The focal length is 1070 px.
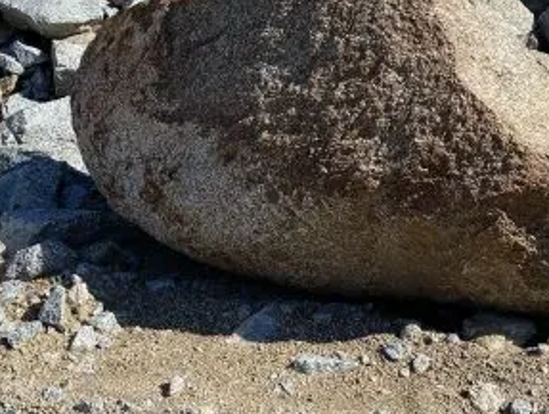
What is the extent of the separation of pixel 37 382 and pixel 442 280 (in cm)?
129

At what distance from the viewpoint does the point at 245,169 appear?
346cm

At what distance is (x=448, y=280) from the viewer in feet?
11.2

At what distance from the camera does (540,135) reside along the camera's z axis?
3.20 m

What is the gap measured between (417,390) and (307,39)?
3.79ft

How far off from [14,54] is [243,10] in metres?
2.91

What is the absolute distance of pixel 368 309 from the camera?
11.7ft

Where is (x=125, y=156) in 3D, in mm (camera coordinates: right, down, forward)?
(-529, -181, 3861)

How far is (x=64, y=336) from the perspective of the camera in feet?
11.6

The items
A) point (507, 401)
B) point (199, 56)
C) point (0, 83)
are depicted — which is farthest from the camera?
point (0, 83)

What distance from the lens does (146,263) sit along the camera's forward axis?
13.2 feet

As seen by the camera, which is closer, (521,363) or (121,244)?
(521,363)

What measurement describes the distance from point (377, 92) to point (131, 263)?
126cm

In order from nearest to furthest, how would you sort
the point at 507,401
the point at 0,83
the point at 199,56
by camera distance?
the point at 507,401, the point at 199,56, the point at 0,83

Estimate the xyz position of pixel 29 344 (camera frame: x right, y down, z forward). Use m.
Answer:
(-0.78, 0.44, 3.49)

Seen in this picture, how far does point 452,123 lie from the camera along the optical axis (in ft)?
10.4

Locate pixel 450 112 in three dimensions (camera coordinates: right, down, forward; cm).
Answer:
(53, -28, 318)

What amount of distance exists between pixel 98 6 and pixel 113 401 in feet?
11.8

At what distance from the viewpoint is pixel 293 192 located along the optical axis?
3.39 m

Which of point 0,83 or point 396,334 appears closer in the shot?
point 396,334

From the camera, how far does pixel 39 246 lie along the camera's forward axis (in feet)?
12.8

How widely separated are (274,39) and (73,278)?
1082mm

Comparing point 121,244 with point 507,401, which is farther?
point 121,244
